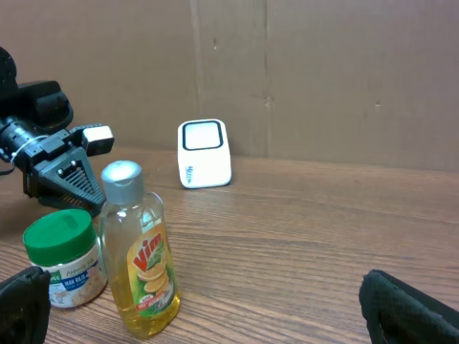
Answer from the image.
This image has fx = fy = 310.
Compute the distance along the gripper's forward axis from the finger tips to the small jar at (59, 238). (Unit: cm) 17.2cm.
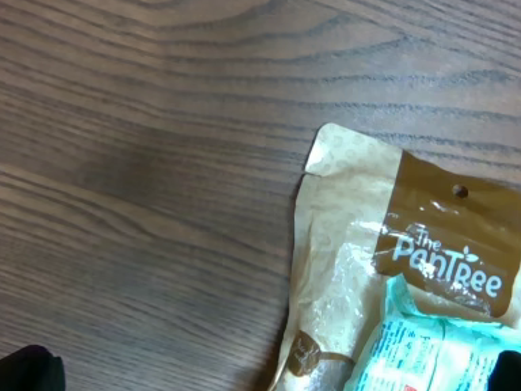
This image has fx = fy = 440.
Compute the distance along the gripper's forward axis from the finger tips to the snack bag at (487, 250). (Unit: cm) 11.1cm.
